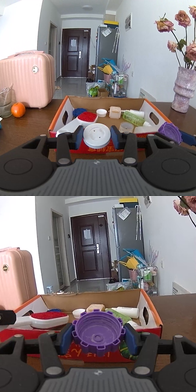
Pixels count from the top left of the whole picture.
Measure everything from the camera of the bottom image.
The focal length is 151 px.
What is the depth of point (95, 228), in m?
4.430
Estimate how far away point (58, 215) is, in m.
3.538
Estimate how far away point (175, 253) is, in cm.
125.7
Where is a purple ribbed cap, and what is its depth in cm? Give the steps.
Position in the image: (98, 334)
Edges: (74, 326), (121, 340)
Apparent size = sqrt((121 - 74)**2 + (340 - 326)**2) = 49 px
Physical size ~ 4.3 cm
Distance from the camera = focal length * physical size / apparent size = 151 * 4.3 / 49 = 13.3 cm
